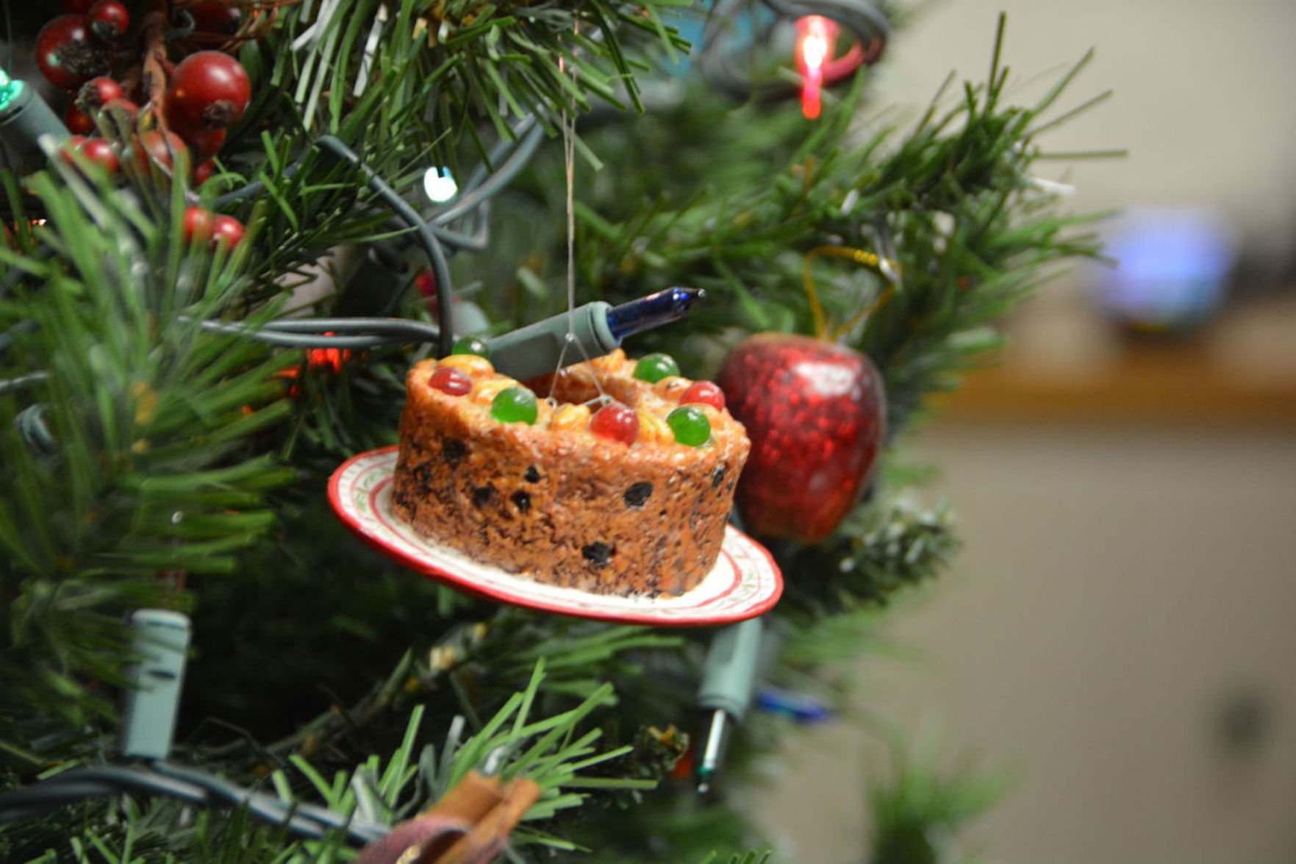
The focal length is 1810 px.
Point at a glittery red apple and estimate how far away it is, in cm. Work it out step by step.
Location: (803, 432)
Opposite edges: (801, 336), (803, 541)
Apparent size = √((803 − 801)² + (541 − 336)²) = 205 px
Actual size ≈ 4.0 cm
Depth = focal length × actual size ÷ apparent size = 1810 × 4.0 ÷ 205 = 35.3 cm
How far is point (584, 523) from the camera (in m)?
0.298
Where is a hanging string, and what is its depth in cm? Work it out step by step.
Location: (570, 242)
Opposite edges: (578, 26), (594, 400)
Apparent size = √((594 − 578)² + (400 − 26)²) = 374 px
Actual size ≈ 6.6 cm
Depth = focal length × actual size ÷ apparent size = 1810 × 6.6 ÷ 374 = 31.9 cm
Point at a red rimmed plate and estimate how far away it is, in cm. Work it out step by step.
Location: (448, 567)
Opposite edges: (336, 509), (767, 610)
Apparent size = √((767 − 336)² + (610 − 509)²) = 443 px
Actual size ≈ 7.3 cm
Depth = focal length × actual size ÷ apparent size = 1810 × 7.3 ÷ 443 = 29.8 cm
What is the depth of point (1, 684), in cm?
25.8
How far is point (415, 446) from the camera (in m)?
0.303
